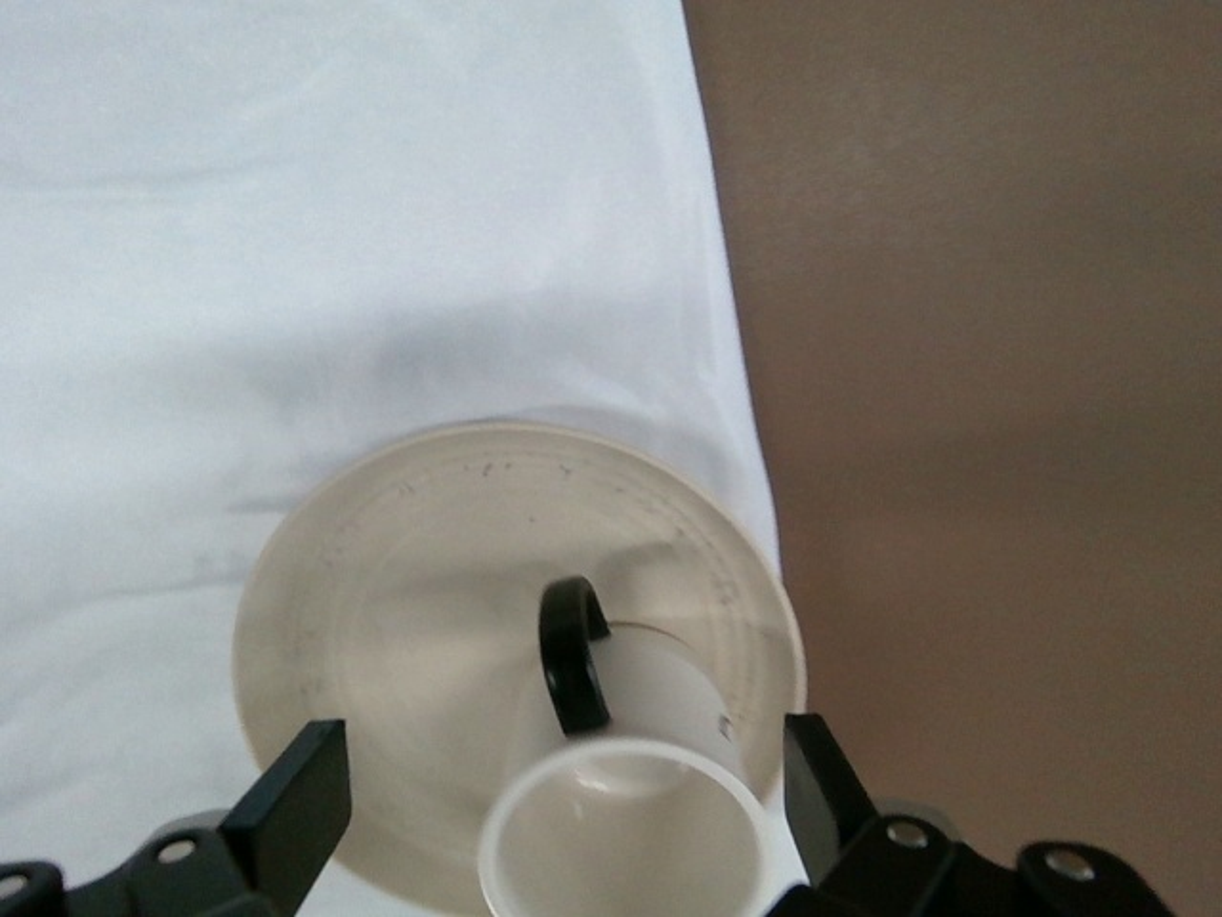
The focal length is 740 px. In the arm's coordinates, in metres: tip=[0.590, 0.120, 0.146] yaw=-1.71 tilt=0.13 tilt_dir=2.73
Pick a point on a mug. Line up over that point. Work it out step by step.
Mug: pixel (631, 841)
Where the gripper would land: (596, 530)
Offset right in the picture ≈ 0.013 m
Offset up in the picture ≈ -0.131 m
Picture right, in the arm's axes = (cos(yaw), sin(yaw)) = (cos(-1.71), sin(-1.71)) = (-0.139, -0.990)
Picture up, in the arm's axes = (-sin(yaw), cos(yaw)) = (0.990, -0.139)
Move = offset right × picture right + offset up × picture up = 0.013 × (-0.139, -0.990) + (-0.131) × (0.990, -0.139) = (-0.131, 0.005) m
New position = tip + move = (0.590, 0.120) + (-0.131, 0.005) = (0.459, 0.125) m
Length of the move = √((-0.131)² + 0.005²) = 0.131 m
Lined up before moving (within 0.02 m)? 0.131 ≥ 0.02, so no
